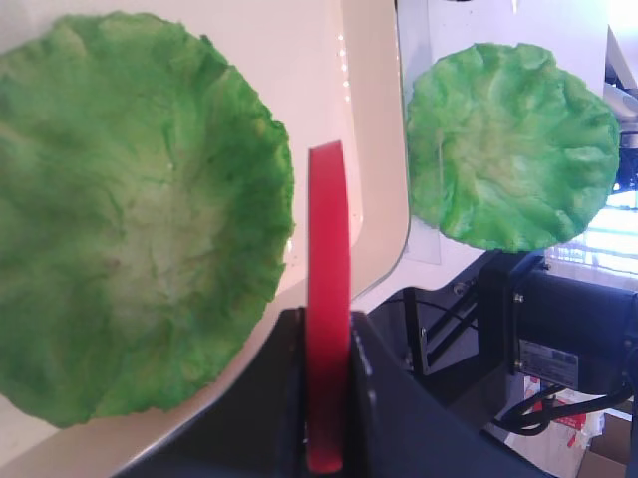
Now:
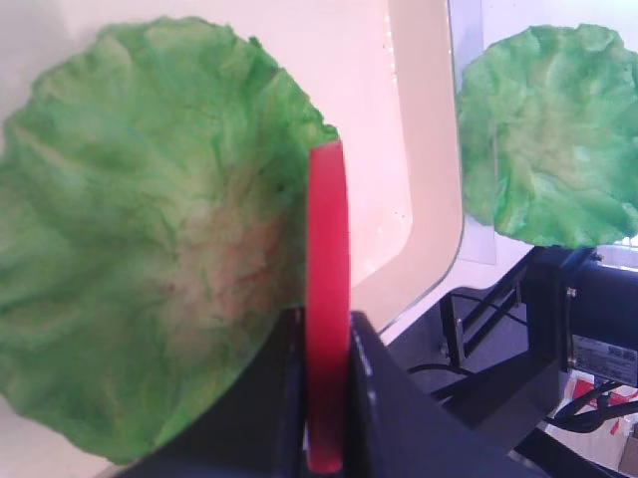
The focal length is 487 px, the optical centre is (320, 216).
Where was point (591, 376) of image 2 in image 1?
[538, 382]
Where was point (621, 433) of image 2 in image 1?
[578, 447]
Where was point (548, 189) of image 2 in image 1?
[491, 196]
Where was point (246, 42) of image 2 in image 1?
[198, 39]
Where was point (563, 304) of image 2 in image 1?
[511, 309]
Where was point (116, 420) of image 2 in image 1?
[58, 385]
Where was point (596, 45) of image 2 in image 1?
[533, 63]
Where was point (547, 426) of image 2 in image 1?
[494, 428]
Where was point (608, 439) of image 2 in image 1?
[566, 452]
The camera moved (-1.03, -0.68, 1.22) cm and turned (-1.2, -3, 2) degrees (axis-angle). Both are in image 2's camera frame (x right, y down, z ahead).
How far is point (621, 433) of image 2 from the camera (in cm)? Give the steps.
Same point in image 1: (578, 447)
Lens distortion: small
Without the rotation = (578, 447) rotated by (1.2, 3, -2) degrees = (617, 432)
Disparity in x = 617 - 621 = -4 px, too small to triangulate
Estimated depth ≈ 263.2 cm
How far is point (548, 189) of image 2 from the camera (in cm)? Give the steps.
Same point in image 1: (491, 196)
Lens distortion: small
Without the rotation = (491, 196) rotated by (1.2, 3, -2) degrees = (519, 179)
Disparity in x = 519 - 548 = -29 px
Pixels from centre = 519 - 320 = 199 px
Depth = (focal length × move right - pixels from centre × move ahead) / disparity = (487 × (-1.03) - 199 × 1.22) / (-29) = (-501.61 - 242.78) / (-29) = -744.39 / (-29) = 25.7 cm
